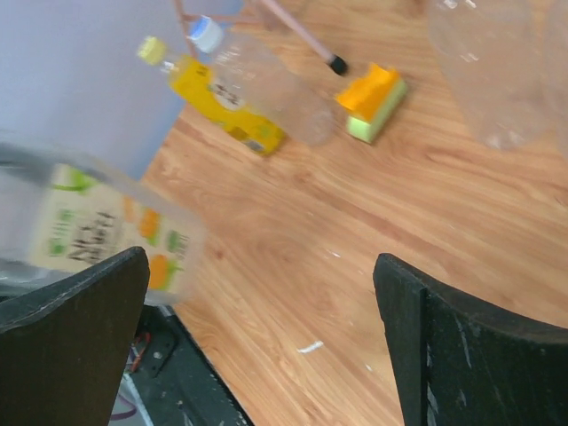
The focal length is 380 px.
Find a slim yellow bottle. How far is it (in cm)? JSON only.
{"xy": [196, 84], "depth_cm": 46.4}
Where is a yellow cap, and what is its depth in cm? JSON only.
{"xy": [152, 52], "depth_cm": 43.7}
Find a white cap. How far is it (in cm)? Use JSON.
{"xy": [207, 33], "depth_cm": 38.8}
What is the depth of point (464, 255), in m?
0.350
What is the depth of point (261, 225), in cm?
53.1
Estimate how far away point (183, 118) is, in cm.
78.4
